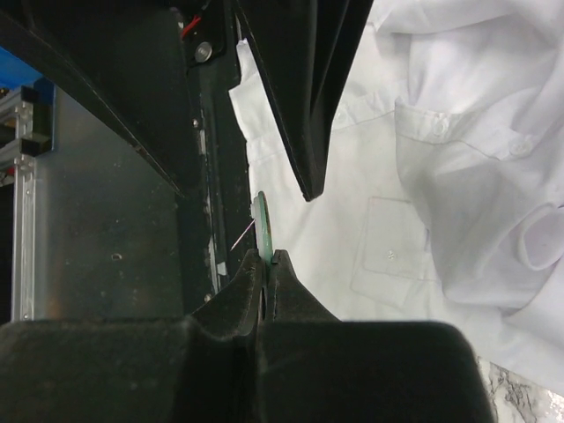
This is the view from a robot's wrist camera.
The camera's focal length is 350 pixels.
Where along the depth axis is the point at (x=87, y=56), counting from the camera? A rough figure will do. Spell it out.
Answer: One hundred two millimetres.
The point at (x=45, y=181) closer than the small round green brooch at (x=263, y=225)? (yes/no)
Answer: No.
I'd like the distance from the camera to the point at (x=55, y=79). A rough figure will do. Spell it out.
Answer: One hundred six millimetres.
Depth to the point at (x=411, y=159), please. A rough figure will do. Spell it out.
Answer: Three hundred fourteen millimetres.
Which one is closer to the lens, the point at (x=483, y=319) or the point at (x=54, y=410), in this image?
Answer: The point at (x=54, y=410).
How far back from the lens is the point at (x=44, y=253)? A rough figure will do. Spell it out.
Answer: Six hundred forty-seven millimetres.
